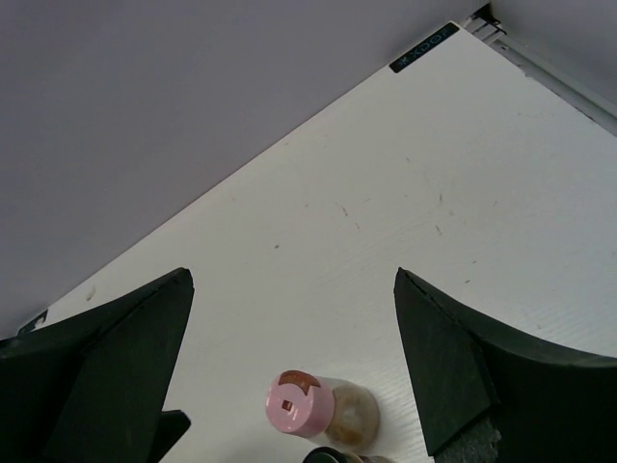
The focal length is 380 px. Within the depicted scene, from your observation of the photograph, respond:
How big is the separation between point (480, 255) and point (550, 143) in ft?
0.47

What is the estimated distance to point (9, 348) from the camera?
0.07 m

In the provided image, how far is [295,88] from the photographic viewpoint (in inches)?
24.01

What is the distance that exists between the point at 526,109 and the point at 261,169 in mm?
403

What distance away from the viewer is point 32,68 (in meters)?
0.50

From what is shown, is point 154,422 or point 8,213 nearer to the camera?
point 154,422

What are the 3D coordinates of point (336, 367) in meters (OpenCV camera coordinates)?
(0.030, 0.139, 0.403)

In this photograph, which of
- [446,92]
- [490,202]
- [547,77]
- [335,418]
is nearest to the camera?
[335,418]

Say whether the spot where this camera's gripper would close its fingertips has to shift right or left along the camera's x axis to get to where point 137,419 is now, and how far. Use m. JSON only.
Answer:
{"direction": "left", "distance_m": 0.041}

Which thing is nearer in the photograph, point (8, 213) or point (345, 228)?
point (345, 228)

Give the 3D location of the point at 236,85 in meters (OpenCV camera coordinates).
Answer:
(-0.112, -0.236, 0.585)

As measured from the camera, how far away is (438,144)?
1.560 ft

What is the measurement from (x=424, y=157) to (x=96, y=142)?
1.652ft

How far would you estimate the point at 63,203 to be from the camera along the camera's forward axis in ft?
2.18

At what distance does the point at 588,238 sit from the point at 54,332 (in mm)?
395

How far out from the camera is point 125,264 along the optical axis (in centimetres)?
75.0

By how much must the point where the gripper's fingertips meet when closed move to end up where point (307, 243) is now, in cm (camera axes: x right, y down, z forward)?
(0.4, -0.8, 36.5)

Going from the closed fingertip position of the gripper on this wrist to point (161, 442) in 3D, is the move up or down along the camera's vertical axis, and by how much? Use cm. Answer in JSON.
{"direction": "down", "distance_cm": 11.6}

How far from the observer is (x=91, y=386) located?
81 mm

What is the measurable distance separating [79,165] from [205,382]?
41.4 centimetres

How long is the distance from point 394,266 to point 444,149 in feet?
0.54

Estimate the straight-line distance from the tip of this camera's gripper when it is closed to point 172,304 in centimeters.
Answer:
4.6

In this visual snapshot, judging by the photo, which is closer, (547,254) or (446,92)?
(547,254)

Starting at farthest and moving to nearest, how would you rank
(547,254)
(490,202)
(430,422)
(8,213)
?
(8,213)
(490,202)
(547,254)
(430,422)

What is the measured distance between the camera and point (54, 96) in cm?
53.5

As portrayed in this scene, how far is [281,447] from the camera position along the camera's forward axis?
394 mm

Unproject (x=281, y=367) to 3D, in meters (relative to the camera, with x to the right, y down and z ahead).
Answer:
(-0.031, 0.152, 0.441)
